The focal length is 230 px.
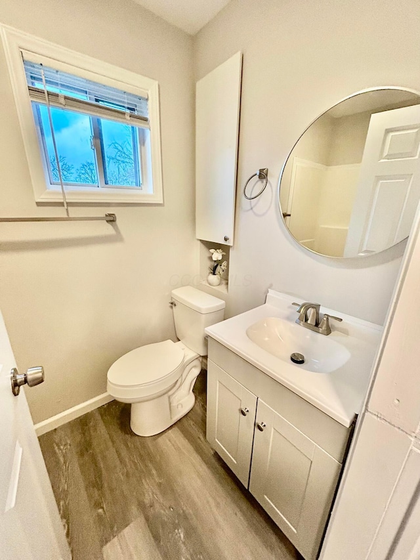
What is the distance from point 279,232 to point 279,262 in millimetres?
166

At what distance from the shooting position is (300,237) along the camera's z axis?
116 centimetres

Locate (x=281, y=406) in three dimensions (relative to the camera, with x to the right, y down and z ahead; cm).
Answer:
(26, 47, 85)

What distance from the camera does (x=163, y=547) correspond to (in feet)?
3.24

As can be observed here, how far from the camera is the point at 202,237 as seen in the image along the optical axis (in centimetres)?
177

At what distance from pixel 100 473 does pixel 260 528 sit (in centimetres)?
86

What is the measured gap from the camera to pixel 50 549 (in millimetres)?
686

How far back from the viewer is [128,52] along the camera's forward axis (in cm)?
129

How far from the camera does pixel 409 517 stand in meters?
0.51

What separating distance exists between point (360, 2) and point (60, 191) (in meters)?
1.50

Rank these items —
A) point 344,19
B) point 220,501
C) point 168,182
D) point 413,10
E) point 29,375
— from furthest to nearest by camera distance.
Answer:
point 168,182, point 220,501, point 344,19, point 413,10, point 29,375

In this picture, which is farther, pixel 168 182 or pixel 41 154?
pixel 168 182

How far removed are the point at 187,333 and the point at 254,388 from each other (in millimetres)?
814

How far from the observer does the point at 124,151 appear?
4.90 ft

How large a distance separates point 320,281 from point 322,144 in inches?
24.5

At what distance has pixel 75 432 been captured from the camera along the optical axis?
1492 millimetres

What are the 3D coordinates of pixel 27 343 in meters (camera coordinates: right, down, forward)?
(-1.03, 0.36, 1.30)

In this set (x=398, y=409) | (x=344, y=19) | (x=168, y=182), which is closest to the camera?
(x=398, y=409)

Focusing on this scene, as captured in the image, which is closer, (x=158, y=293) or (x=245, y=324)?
(x=245, y=324)

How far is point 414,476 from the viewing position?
19.3 inches

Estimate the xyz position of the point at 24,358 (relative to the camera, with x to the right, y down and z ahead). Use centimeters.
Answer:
(-105, 45, 131)

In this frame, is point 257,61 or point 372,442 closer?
point 372,442

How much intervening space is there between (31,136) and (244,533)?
6.87ft
